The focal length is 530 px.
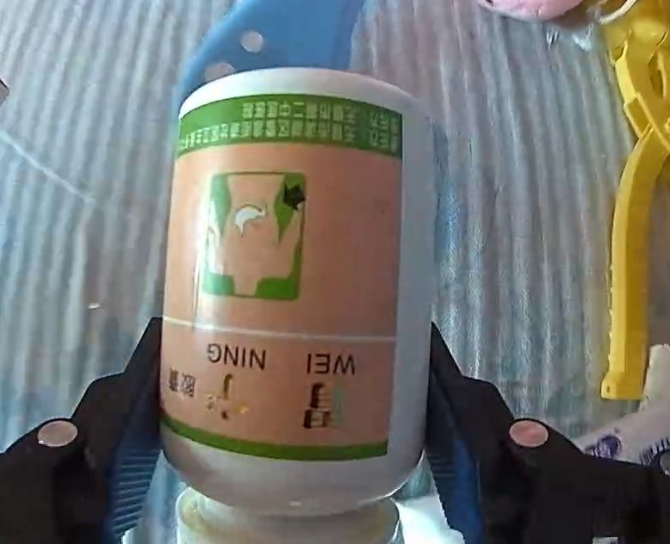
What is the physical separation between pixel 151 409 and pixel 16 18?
0.142m

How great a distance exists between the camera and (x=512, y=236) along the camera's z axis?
0.139 m

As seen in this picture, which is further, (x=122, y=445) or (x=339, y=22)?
(x=339, y=22)

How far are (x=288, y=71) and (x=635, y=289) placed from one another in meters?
0.115

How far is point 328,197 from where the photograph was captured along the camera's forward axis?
0.266 feet

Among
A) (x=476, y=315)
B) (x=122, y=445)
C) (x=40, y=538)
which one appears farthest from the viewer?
(x=476, y=315)

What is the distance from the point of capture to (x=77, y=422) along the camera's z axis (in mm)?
78

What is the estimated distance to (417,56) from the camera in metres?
0.148

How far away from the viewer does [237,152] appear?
0.269ft

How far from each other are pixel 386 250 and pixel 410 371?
0.021 m

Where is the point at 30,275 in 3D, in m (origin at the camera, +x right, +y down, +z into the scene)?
(-0.082, 0.003, 0.127)

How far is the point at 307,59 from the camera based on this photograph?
0.144 metres

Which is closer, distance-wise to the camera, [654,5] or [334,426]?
[334,426]

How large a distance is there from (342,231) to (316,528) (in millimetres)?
53

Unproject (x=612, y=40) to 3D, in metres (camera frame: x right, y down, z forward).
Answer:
(0.101, -0.077, 0.156)

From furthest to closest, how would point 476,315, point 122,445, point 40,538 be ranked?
point 476,315 → point 122,445 → point 40,538

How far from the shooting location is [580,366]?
13.4 centimetres

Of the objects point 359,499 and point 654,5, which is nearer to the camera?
point 359,499

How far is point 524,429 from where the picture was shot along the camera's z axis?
0.083 m

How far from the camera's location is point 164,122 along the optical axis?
138 millimetres

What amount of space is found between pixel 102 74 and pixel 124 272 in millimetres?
61

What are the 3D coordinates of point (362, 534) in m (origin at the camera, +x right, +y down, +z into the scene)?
(0.006, 0.049, 0.090)
